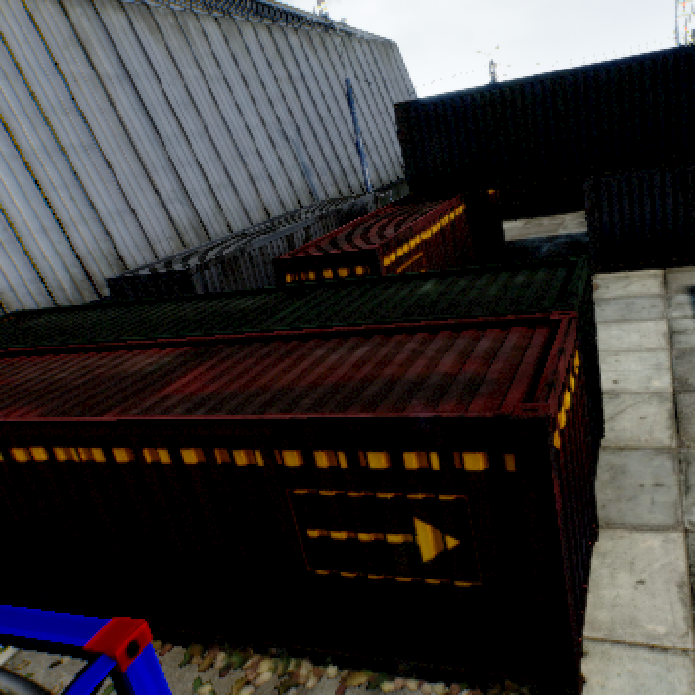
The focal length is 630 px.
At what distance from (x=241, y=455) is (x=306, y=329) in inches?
102

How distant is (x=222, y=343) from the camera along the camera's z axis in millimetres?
9040

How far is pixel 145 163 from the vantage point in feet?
76.1

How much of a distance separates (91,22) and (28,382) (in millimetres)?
18355

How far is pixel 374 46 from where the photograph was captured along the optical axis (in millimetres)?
44438

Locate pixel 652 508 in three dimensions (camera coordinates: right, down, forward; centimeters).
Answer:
(408, 213, 791)

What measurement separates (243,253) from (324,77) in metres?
22.9

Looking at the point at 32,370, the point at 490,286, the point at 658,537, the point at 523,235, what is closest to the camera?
the point at 658,537

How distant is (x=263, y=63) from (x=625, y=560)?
99.3 ft

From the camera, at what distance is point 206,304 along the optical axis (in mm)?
11939

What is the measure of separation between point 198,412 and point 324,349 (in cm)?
178

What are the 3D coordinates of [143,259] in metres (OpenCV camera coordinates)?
(-6.63, -2.97, 21.95)

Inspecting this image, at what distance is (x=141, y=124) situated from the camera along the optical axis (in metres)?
23.5

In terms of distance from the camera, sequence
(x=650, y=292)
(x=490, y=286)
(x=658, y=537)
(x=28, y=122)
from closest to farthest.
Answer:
(x=658, y=537), (x=490, y=286), (x=650, y=292), (x=28, y=122)

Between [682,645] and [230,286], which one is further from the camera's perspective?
[230,286]

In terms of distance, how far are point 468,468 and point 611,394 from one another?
7051 millimetres

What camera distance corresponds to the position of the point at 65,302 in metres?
19.2

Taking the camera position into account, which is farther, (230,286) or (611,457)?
(230,286)

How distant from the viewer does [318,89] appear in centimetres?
3552

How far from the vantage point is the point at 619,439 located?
9.64 m

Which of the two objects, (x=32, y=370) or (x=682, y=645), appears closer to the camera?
(x=682, y=645)

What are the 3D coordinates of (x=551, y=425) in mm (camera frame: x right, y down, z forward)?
(1661, 628, 4901)

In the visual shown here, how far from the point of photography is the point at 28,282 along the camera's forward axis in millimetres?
18404
